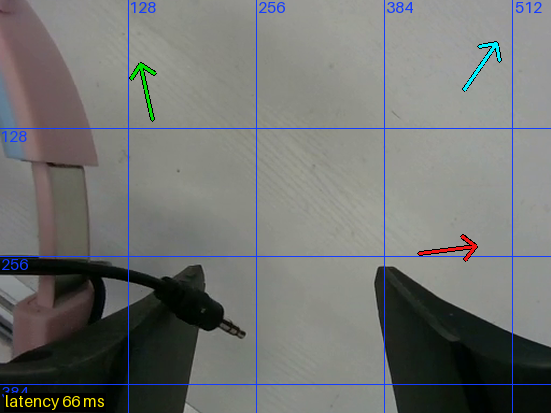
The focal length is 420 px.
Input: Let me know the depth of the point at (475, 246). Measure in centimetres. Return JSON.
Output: {"result_cm": 33.2}
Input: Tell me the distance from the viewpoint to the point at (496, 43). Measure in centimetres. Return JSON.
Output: {"result_cm": 33.2}
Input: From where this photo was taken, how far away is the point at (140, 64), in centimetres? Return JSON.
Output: {"result_cm": 31.1}
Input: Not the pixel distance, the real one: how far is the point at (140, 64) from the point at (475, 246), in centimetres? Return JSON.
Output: {"result_cm": 29.3}
